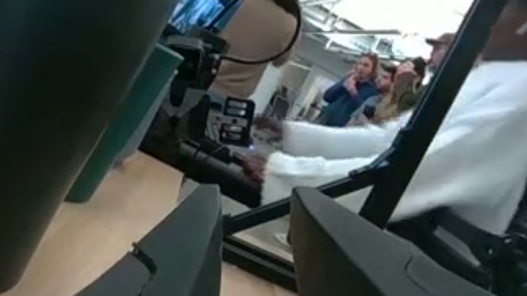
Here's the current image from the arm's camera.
> Please estimate the fingertips' distance from the teal cup near 134,116. Give it in inches.
Roughly 10.4 inches.
